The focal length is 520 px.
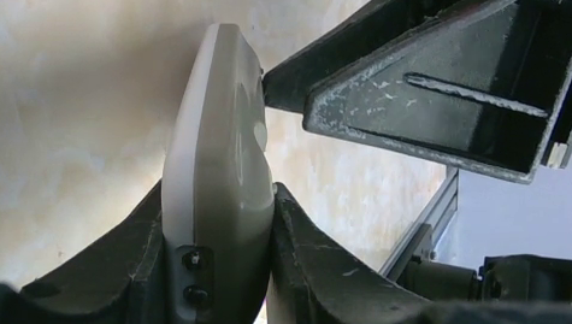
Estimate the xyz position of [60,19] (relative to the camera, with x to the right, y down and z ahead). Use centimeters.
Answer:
(-6.7, -4.2, 14.6)

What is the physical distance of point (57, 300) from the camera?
6.6 centimetres

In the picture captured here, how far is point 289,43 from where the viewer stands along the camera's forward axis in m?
0.284

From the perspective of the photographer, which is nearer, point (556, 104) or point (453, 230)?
point (556, 104)

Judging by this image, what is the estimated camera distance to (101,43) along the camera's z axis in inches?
6.37

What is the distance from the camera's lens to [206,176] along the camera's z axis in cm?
9.5

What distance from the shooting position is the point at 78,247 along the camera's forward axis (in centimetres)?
16.3

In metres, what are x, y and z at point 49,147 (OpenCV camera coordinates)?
(-0.071, -0.004, 0.148)

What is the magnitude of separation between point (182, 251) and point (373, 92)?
3.62 inches

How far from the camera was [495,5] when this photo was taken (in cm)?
16.5

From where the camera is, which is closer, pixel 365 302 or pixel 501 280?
pixel 365 302

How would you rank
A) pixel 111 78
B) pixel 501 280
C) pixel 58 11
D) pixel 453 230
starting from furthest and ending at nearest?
pixel 453 230 → pixel 501 280 → pixel 111 78 → pixel 58 11

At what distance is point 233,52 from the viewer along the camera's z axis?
0.148 m

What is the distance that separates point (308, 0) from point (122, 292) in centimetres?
25.5

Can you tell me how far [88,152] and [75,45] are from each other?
0.035 meters

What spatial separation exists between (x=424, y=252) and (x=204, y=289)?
0.531m

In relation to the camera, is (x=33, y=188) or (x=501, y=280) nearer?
(x=33, y=188)

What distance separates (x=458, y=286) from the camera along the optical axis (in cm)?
51.0

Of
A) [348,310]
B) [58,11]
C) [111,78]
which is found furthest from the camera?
[111,78]

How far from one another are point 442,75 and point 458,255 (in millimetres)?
725

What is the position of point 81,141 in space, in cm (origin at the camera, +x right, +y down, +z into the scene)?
(-6.5, -0.6, 15.9)

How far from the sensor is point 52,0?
14.2 cm
